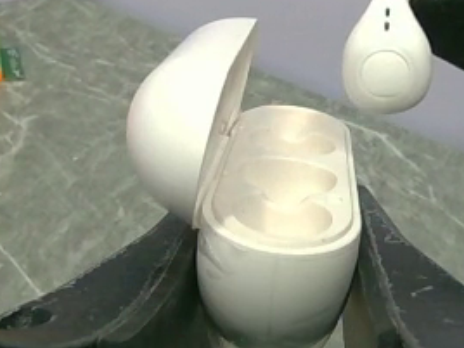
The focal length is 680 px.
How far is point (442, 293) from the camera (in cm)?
8.7
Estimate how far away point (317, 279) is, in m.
0.093
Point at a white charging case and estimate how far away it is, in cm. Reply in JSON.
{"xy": [260, 177], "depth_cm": 11.0}
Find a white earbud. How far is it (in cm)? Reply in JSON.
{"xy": [388, 52], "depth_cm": 11.4}
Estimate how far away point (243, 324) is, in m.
0.096
